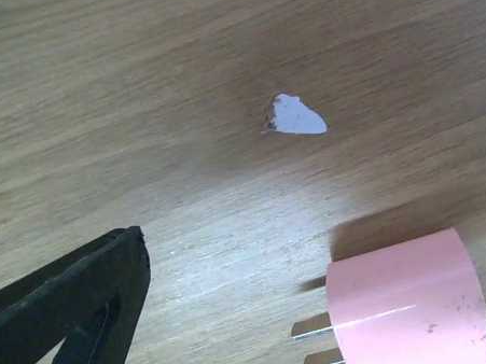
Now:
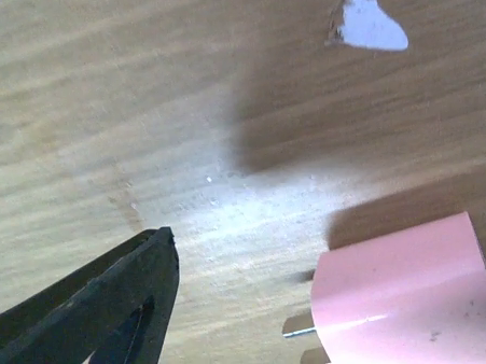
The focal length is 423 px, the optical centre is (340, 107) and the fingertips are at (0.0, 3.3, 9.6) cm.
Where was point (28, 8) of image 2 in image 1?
[12, 121]
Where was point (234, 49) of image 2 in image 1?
[189, 142]
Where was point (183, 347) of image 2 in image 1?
out of view
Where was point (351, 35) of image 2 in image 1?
[282, 124]
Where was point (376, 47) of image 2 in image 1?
[302, 133]
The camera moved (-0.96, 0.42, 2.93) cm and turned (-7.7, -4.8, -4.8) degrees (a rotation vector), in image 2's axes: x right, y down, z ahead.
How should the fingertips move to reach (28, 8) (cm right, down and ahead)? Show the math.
In image 1: (12, 121)
Lens distortion: small
Without the rotation = (12, 121) rotated by (7.7, 4.8, 4.8) degrees = (65, 40)
Shift in x = 65 − 28 = 37 px
Pixels from centre = 65 − 340 = -275 px
Depth = (focal length × move right − pixels from centre × move ahead) ÷ shift = (423 × (-0.96) − (-275) × 2.93) ÷ 37 = (-406.08 − (-805.75)) ÷ 37 = 399.67 ÷ 37 = 10.8 cm
Right of the camera ≈ -8.1 cm
Down from the camera ≈ -2.6 cm
Offset = (right, down, depth) − fingertips = (-8.1, -2.6, 10.8) − (0.0, 3.3, 9.6) = (-8.1, -5.9, 1.2) cm
Would the fingertips close on that exact spot? no
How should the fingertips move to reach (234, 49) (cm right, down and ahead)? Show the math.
In image 1: (189, 142)
Lens distortion: small
Without the rotation = (189, 142) rotated by (7.7, 4.8, 4.8) degrees = (228, 74)
Shift in y = 74 − 49 = 25 px
Pixels from centre = 74 − 107 = -33 px
Depth = (focal length × move down − pixels from centre × move ahead) ÷ shift = (423 × 0.42 − (-33) × 2.93) ÷ 25 = (177.66 − (-96.69)) ÷ 25 = 274.35 ÷ 25 = 11.0 cm
Right of the camera = (x − centre x) × depth ÷ focal length = (234 − 340) × 11.0 ÷ 423 = -2.8 cm
Down from the camera = (y − centre y) × depth ÷ focal length = (49 − 107) × 11.0 ÷ 423 = -1.5 cm
Offset = (right, down, depth) − fingertips = (-2.8, -1.5, 11.0) − (0.0, 3.3, 9.6) = (-2.8, -4.8, 1.4) cm
Would the fingertips close on that exact spot? no
